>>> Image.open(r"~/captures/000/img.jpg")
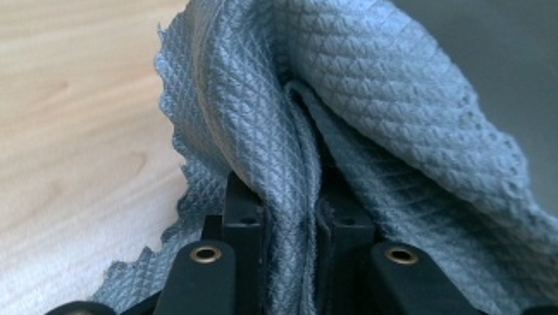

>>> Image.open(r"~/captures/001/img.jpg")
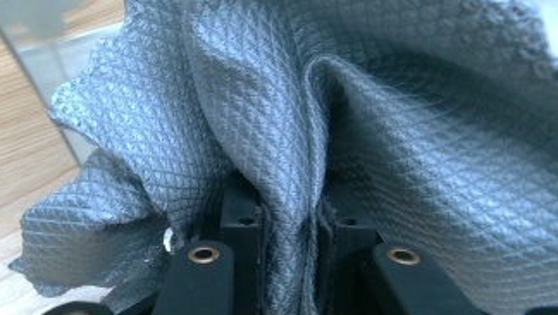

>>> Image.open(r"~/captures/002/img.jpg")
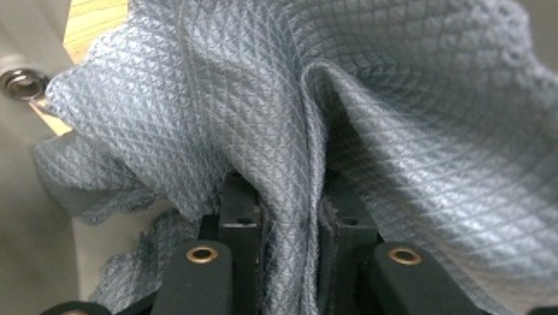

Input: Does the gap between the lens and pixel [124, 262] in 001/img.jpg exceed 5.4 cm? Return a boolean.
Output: true
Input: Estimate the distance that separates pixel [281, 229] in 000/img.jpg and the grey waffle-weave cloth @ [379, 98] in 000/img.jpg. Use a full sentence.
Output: Measured point to point, pixel [281, 229] in 000/img.jpg and the grey waffle-weave cloth @ [379, 98] in 000/img.jpg are 3.5 cm apart.
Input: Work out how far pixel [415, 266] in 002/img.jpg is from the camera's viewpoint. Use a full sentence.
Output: Along the camera's viewing axis, pixel [415, 266] in 002/img.jpg is 6.9 cm out.
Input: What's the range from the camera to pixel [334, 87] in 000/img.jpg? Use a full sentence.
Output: The distance from the camera to pixel [334, 87] in 000/img.jpg comes out to 8.3 cm.
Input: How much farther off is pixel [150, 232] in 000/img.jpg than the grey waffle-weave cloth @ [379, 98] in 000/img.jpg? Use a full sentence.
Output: Subtracting the depth of the grey waffle-weave cloth @ [379, 98] in 000/img.jpg from that of pixel [150, 232] in 000/img.jpg gives 8.1 cm.
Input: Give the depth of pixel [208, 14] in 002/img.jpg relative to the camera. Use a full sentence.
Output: The distance between the lens and pixel [208, 14] in 002/img.jpg is 8.4 cm.
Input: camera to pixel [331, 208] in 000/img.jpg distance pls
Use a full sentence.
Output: Judging by eye, pixel [331, 208] in 000/img.jpg is 8.3 cm from the camera.
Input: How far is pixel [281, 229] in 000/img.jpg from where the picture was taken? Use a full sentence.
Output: Pixel [281, 229] in 000/img.jpg appears at a camera distance of 8.4 cm.
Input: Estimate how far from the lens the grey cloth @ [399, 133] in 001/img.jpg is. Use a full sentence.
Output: The grey cloth @ [399, 133] in 001/img.jpg is at a depth of 8.8 cm.
